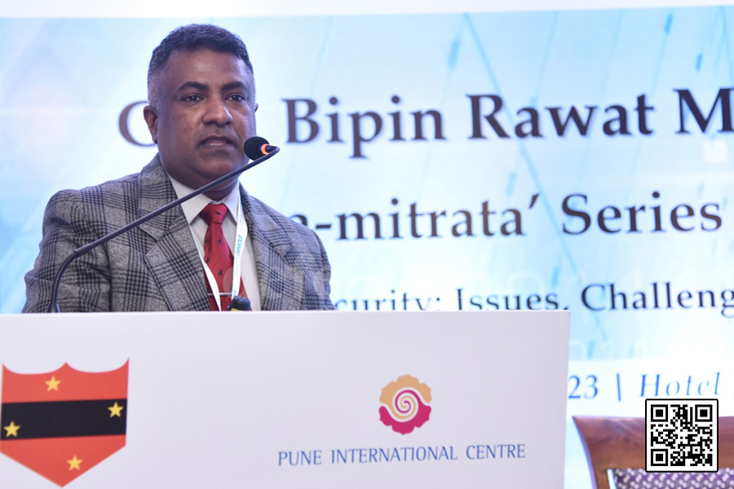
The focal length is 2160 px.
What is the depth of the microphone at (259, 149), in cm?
268.1
